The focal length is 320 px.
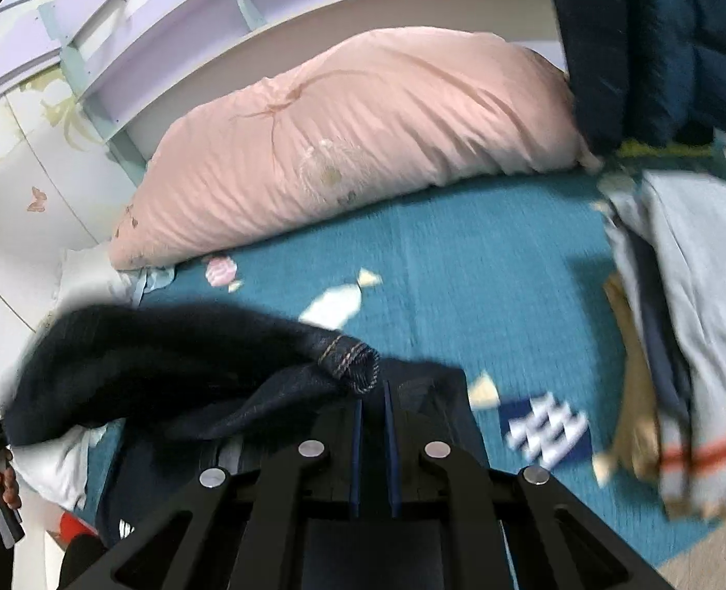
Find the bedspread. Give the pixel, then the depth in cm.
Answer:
(472, 261), 42.6 cm

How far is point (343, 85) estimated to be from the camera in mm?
463

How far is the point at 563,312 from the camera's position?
0.334 metres

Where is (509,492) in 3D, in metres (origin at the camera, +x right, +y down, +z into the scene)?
(0.036, 0.049, 0.062)

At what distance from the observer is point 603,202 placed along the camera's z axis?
16.20 inches

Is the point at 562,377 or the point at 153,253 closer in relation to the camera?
the point at 562,377

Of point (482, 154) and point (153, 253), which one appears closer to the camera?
point (482, 154)

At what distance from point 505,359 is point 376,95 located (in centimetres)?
42.5

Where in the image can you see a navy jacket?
(669,49)

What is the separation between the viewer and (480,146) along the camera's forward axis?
42.1 cm

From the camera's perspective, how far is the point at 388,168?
0.459m

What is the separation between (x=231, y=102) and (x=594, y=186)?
0.792 meters

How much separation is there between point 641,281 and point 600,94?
0.835ft

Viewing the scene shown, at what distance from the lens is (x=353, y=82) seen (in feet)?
1.493

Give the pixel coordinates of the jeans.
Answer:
(162, 354)

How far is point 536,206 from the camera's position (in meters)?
0.454

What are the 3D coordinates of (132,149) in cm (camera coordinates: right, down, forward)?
(-94.5, -60.7, 94.8)

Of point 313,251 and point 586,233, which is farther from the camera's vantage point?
point 313,251

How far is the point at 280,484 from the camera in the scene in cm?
6.2

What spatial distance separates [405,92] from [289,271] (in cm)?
35.3
